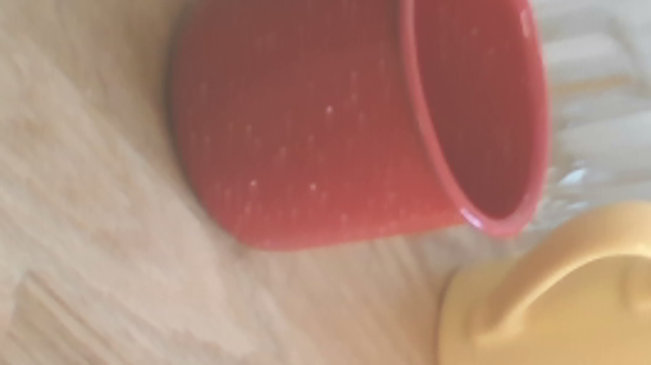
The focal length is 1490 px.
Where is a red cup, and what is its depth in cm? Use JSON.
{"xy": [358, 90], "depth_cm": 35.9}
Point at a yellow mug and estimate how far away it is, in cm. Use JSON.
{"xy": [647, 344], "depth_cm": 46.7}
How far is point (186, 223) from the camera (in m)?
0.406
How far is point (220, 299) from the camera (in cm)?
41.9
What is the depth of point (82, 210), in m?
0.370
